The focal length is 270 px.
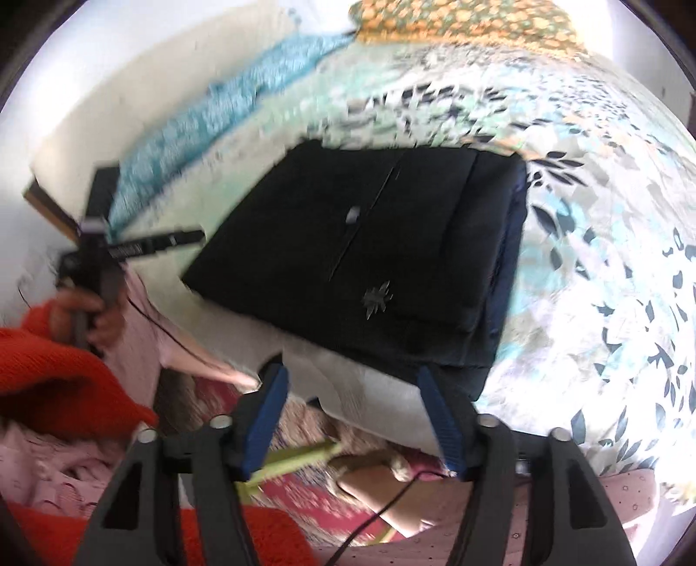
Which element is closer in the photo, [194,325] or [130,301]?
[194,325]

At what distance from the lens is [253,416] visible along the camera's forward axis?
0.078 m

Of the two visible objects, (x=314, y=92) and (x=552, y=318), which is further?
(x=314, y=92)

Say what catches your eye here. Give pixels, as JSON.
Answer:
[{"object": "orange sleeve", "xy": [57, 383]}]

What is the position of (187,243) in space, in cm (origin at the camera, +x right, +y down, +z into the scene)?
(-16.5, -5.6, 22.9)

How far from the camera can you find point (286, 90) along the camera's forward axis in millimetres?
696

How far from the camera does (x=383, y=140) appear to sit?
0.351m

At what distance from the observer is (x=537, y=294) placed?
0.545ft

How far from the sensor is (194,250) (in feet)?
1.148

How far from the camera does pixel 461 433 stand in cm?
6.9

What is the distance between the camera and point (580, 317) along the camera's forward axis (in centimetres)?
14.6

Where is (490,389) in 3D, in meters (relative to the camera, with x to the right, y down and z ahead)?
(0.090, 0.058, 0.149)

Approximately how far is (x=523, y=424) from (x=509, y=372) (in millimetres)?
37

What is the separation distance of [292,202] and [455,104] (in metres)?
0.352

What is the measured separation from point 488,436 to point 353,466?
1.387ft

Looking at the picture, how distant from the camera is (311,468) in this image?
1.878ft

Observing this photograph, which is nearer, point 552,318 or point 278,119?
point 552,318

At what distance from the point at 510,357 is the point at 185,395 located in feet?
3.260
